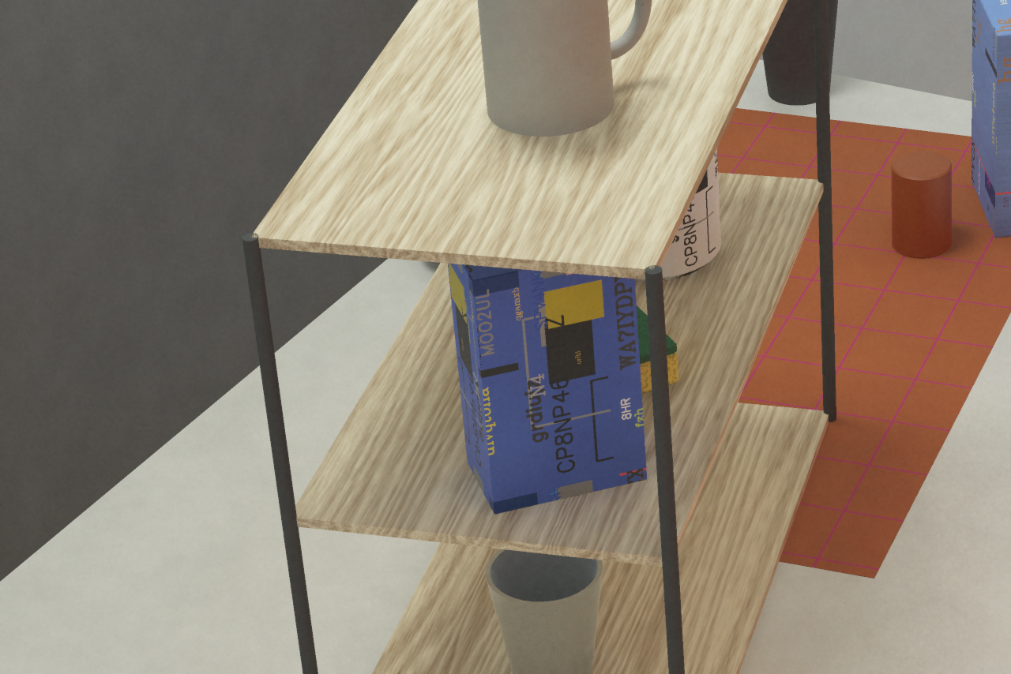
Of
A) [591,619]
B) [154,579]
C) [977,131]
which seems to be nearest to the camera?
[591,619]

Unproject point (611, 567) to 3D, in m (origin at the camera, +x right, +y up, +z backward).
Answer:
(0.071, -0.155, -2.016)

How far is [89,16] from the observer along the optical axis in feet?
7.942

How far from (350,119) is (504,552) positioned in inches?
12.22

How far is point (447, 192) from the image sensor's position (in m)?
1.691

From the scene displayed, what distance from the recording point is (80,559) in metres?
2.084

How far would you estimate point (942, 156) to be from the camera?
2334 mm

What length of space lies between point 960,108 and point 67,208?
0.757 metres

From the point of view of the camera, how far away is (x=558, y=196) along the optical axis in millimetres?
1677

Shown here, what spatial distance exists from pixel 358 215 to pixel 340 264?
1153 mm

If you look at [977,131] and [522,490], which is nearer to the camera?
[522,490]

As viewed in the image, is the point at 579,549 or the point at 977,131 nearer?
the point at 579,549

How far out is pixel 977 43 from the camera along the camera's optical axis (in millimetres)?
2356

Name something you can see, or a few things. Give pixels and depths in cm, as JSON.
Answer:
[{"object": "box", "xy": [547, 383], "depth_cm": 171.3}, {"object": "cup", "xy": [546, 610], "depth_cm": 186.0}]

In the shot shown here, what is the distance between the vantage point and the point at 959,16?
275.7 cm

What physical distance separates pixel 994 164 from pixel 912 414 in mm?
274

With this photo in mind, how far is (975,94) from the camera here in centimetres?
238.5

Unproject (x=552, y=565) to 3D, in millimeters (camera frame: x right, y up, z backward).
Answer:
(30, -146, -1924)
